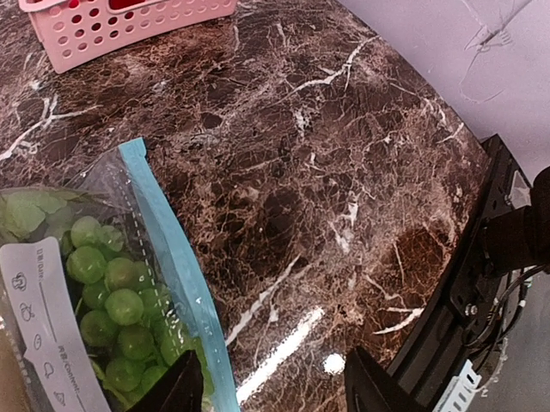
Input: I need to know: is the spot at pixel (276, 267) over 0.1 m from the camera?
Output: yes
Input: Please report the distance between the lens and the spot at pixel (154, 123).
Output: ~20.9 cm
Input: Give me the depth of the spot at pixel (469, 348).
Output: ~22.5 cm
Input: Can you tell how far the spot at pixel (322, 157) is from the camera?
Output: ~24.2 cm
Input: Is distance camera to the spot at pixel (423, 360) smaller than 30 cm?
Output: yes
